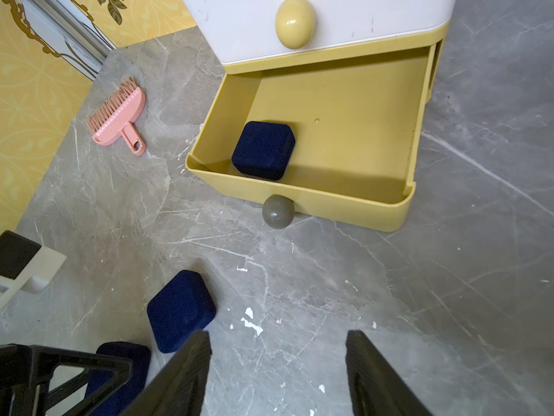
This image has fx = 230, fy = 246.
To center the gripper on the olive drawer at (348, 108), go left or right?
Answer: right
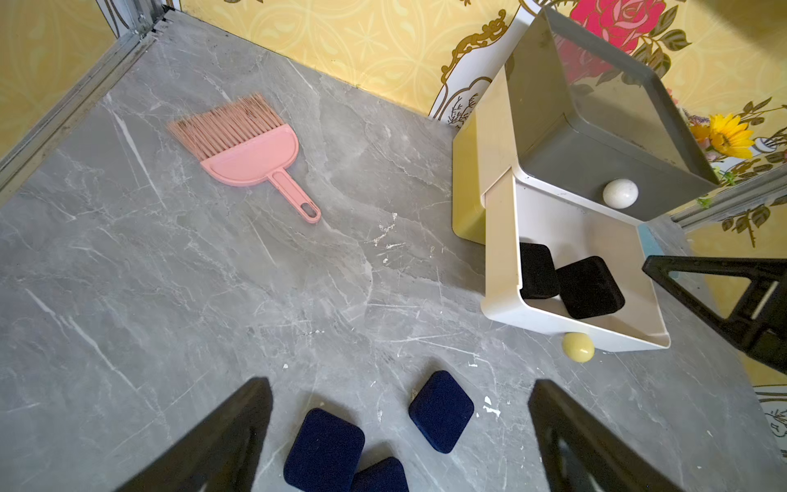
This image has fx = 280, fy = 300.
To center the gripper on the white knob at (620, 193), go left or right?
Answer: right
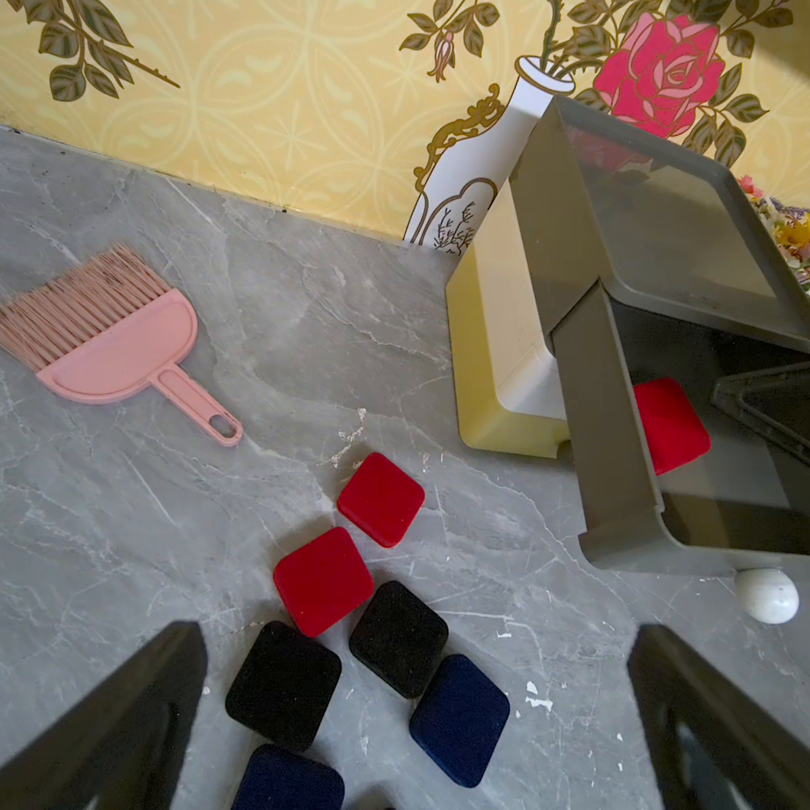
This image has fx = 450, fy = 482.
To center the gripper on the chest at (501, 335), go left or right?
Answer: right
